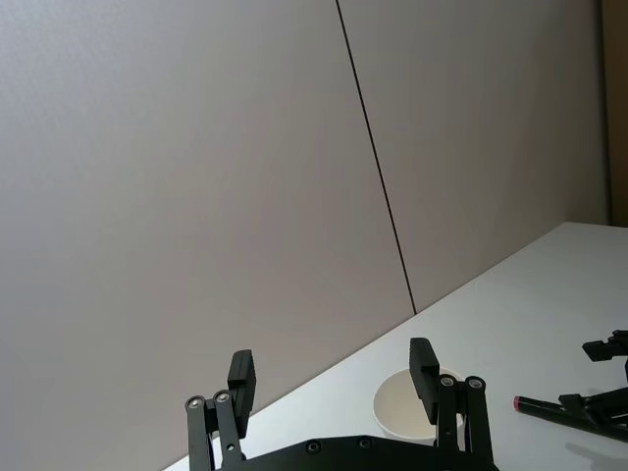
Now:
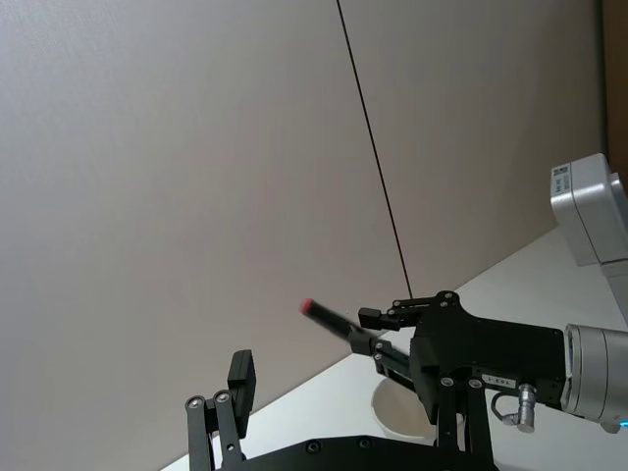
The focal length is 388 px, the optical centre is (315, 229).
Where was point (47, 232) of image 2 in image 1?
[48, 233]
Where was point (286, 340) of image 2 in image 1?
[286, 341]
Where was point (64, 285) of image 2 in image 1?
[65, 286]
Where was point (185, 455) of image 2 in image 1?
[186, 456]
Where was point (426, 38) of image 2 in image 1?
[426, 38]
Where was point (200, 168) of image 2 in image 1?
[201, 169]
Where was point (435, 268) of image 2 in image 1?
[435, 268]
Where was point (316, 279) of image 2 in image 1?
[317, 279]
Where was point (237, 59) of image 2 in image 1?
[237, 60]
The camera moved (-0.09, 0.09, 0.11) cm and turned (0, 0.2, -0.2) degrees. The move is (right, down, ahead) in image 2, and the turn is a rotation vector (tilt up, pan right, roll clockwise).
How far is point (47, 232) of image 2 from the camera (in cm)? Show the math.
Same point in image 1: (48, 233)
Lens distortion: small
With the camera's turn undone = (48, 233) rotated by (0, -0.2, 0.2) degrees = (46, 232)
Shift in x = 46 - 47 = -1 px, too small to triangulate
Estimated depth: about 39.7 cm
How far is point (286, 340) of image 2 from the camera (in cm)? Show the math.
Same point in image 1: (286, 341)
Lens distortion: small
With the camera's turn undone = (286, 341) rotated by (0, -0.2, 0.2) degrees = (284, 341)
Shift in x = 284 - 286 = -2 px, too small to triangulate
Estimated depth: about 54.1 cm
